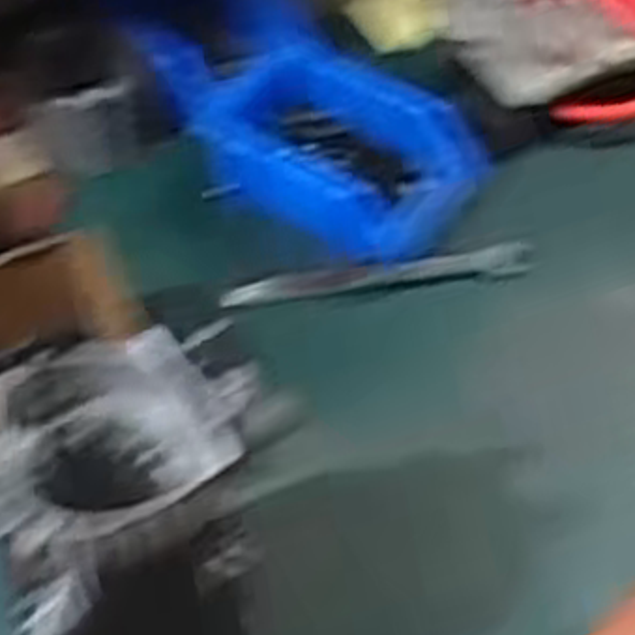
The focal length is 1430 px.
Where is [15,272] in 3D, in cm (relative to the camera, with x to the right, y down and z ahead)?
(-20.4, -3.1, 97.2)

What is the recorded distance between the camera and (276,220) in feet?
3.609

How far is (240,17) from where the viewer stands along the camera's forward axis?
4.136 ft

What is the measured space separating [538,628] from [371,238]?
1.041ft

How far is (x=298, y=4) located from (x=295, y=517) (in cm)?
55.0

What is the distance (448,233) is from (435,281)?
0.040 m

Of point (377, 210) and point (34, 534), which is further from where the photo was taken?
point (377, 210)

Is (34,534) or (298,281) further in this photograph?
(298,281)

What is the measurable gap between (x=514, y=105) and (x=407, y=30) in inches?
6.36

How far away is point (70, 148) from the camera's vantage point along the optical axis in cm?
115.1

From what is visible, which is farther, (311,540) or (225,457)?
(311,540)

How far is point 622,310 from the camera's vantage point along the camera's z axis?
103.0 cm

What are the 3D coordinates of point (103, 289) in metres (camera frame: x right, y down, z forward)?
(-0.153, -0.021, 1.029)

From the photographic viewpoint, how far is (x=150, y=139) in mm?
1180

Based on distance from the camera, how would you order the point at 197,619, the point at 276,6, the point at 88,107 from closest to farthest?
the point at 197,619 < the point at 88,107 < the point at 276,6

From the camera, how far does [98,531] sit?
69.2 centimetres

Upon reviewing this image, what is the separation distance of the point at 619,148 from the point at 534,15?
5.02 inches

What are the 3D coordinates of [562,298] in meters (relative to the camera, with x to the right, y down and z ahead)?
(0.178, -0.014, 1.038)

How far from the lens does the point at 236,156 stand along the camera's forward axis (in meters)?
1.082

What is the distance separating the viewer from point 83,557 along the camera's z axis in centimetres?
69.7

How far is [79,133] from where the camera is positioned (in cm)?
114.8

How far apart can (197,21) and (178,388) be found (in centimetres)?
54.9

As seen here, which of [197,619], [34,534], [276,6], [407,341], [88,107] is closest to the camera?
[34,534]
